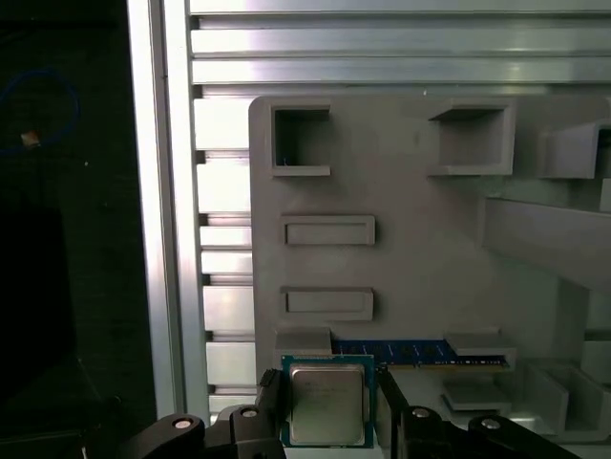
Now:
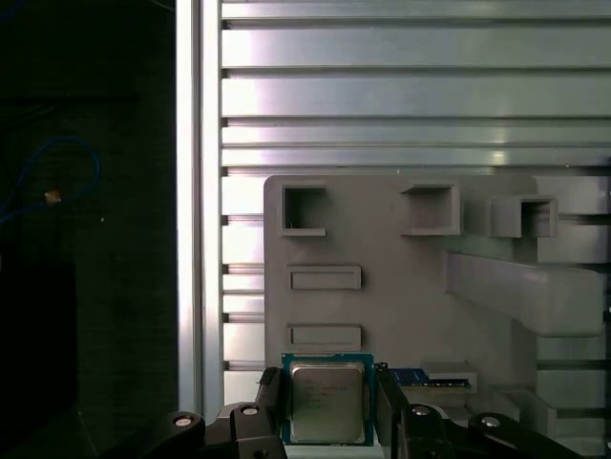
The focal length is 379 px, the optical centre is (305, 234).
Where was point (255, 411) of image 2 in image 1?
on the gripper
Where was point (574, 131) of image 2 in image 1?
out of view
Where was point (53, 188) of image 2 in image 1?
[30, 129]
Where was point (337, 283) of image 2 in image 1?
[344, 237]
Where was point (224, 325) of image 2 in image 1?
[204, 288]
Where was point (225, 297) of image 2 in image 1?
[204, 255]
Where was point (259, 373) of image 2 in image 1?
[247, 345]
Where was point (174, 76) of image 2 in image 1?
out of view
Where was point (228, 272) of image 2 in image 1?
[207, 223]
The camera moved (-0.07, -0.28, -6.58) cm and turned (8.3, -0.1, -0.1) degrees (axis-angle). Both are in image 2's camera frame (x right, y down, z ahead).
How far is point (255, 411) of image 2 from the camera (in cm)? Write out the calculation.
Match in image 1: it moves with the camera, so can't triangulate
Estimated depth ~ 10.4 cm
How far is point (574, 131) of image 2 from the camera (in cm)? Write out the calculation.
Match in image 1: out of view, so can't triangulate
Estimated depth ~ 30.4 cm
